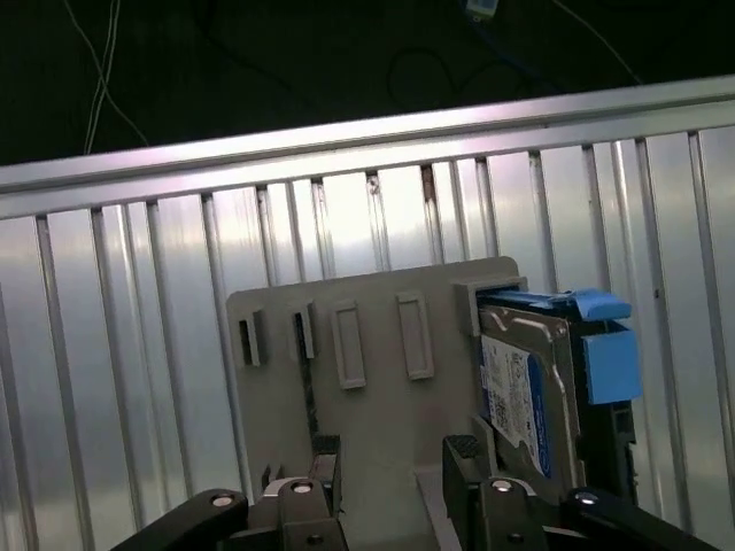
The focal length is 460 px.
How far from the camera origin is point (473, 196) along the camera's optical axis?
33.0 cm

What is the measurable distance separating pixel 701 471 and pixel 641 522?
315 millimetres

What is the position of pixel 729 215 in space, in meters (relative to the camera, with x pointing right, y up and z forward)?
(0.271, 0.049, 0.335)

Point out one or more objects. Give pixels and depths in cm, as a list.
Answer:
- disk [523,392]: 23.0 cm
- tray [368,300]: 32.0 cm

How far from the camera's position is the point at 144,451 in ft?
1.074

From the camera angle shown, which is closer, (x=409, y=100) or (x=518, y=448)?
(x=518, y=448)

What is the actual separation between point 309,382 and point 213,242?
0.402 feet

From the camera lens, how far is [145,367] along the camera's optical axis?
328 millimetres

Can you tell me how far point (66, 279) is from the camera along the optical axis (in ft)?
1.063

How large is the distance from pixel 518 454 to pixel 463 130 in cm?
22.5

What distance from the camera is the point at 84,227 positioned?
324mm

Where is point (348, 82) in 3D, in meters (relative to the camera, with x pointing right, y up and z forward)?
(-0.041, 0.506, 1.158)

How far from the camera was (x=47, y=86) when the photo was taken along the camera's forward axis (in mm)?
1152

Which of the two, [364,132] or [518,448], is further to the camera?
[364,132]

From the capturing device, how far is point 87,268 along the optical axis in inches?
12.77

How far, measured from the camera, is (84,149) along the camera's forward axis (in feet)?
3.781

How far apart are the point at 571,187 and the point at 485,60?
97.7 centimetres

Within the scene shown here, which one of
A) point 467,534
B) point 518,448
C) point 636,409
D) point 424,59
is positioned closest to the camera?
point 467,534
